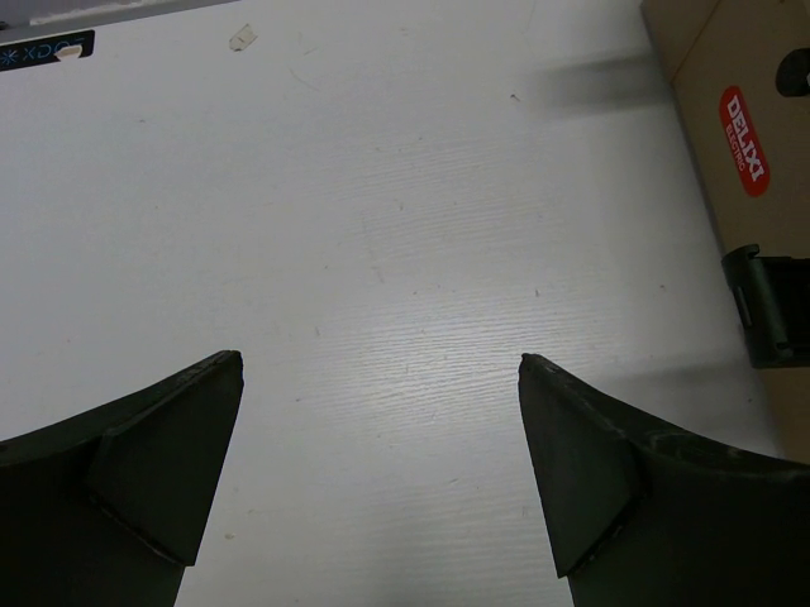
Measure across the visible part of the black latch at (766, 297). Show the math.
Real size ≈ 4.6 cm
Edges: (766, 257), (766, 367)
Size in the image = 367 - 257 = 110 px
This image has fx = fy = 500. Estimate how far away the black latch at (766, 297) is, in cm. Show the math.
Distance = focal length × real size / size in the image = 500 × 4.6 / 110 = 20.9 cm
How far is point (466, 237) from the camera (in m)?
0.387
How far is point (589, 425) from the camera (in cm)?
9.3
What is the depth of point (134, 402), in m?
0.101
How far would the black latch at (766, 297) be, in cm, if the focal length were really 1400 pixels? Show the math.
Distance = focal length × real size / size in the image = 1400 × 4.6 / 110 = 58.5 cm
